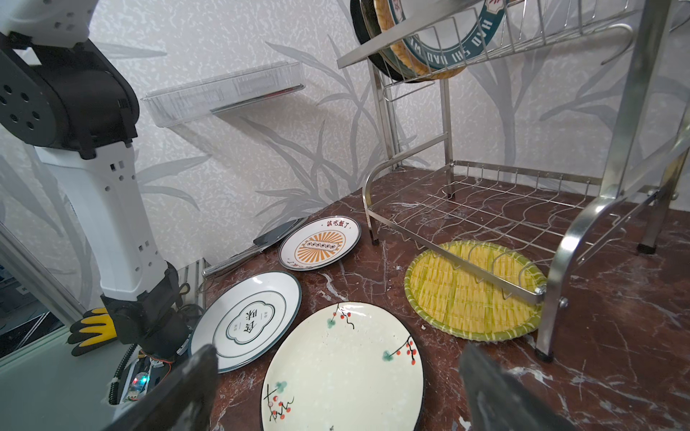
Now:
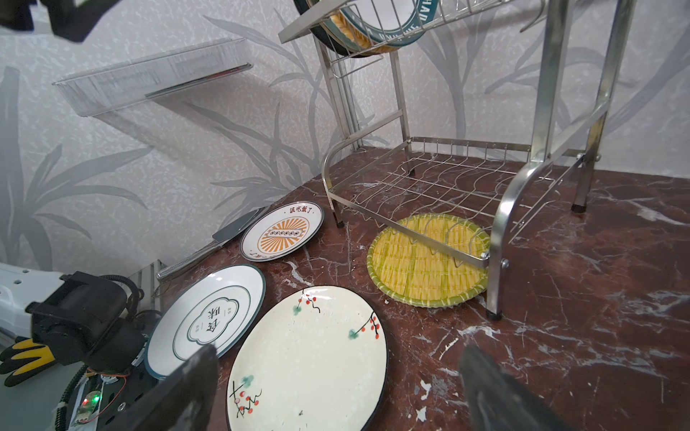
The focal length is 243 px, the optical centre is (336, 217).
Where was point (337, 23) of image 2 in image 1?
[396, 51]
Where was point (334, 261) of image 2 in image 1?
[369, 279]
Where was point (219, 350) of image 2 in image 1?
[254, 352]
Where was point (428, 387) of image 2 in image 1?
[468, 425]
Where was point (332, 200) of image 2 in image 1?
[370, 218]
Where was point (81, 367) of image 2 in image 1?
[129, 348]
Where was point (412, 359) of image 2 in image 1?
[449, 392]
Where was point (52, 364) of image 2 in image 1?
[111, 340]
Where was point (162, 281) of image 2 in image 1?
[206, 278]
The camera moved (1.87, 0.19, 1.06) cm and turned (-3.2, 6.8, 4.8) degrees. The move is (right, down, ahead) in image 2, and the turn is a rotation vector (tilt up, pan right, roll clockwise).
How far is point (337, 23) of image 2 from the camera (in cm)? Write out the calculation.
Same point in image 1: (396, 51)
Lens distortion: small, but non-square pixels can throw off triangulation
Depth ≈ 30.4 cm
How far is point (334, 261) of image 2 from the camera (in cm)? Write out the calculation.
Same point in image 1: (369, 279)
Lens distortion: small
With the camera's turn undone = (369, 279) rotated by (3.2, -6.8, -4.8) degrees = (344, 262)
Shift in x = 344 - 334 = 10 px
Pixels from centre = 344 - 336 = 8 px
Depth = (focal length × move right - pixels from centre × move ahead) / shift = (243 × 1.87 - 8 × 1.06) / 10 = (454.41 - 8.48) / 10 = 445.93 / 10 = 44.6 cm
